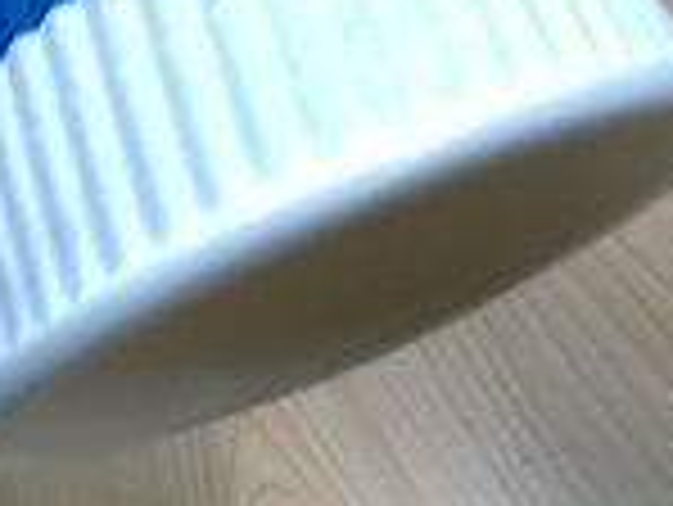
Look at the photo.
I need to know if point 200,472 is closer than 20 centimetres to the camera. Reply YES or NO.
NO
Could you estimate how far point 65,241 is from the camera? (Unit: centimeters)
It's 6.7 centimetres away.
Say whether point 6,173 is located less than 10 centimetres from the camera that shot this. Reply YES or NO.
YES
